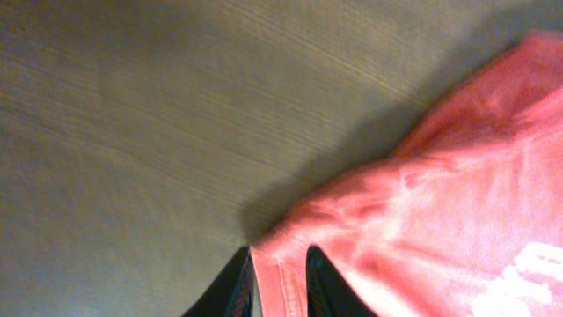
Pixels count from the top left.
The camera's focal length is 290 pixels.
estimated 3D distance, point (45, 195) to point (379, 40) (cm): 23
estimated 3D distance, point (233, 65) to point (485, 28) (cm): 17
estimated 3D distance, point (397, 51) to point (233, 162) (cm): 13
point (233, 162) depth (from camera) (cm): 18
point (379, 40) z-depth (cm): 19
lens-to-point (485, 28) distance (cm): 19
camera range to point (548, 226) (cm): 21
